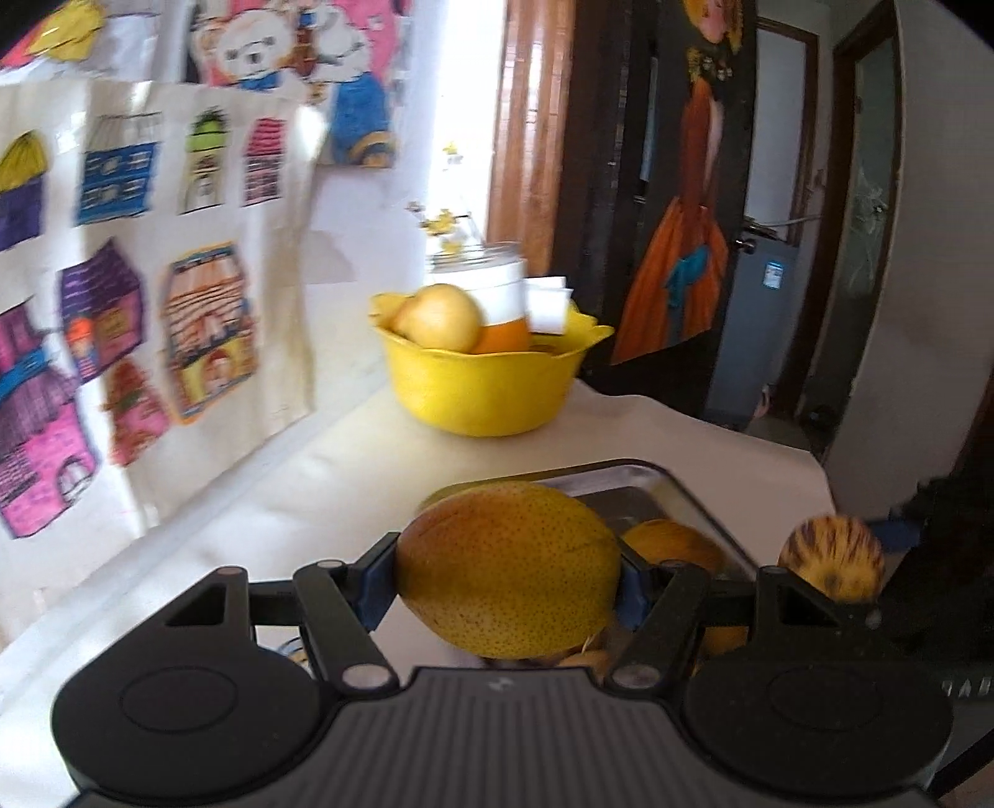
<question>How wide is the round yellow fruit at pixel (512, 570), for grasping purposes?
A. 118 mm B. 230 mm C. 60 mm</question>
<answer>C. 60 mm</answer>
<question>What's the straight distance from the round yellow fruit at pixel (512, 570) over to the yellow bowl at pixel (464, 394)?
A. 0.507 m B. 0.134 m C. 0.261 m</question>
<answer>C. 0.261 m</answer>
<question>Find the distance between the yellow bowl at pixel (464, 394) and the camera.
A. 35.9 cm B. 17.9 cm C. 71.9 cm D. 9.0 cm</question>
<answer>A. 35.9 cm</answer>
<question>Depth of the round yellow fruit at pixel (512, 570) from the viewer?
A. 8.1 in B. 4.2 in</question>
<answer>B. 4.2 in</answer>
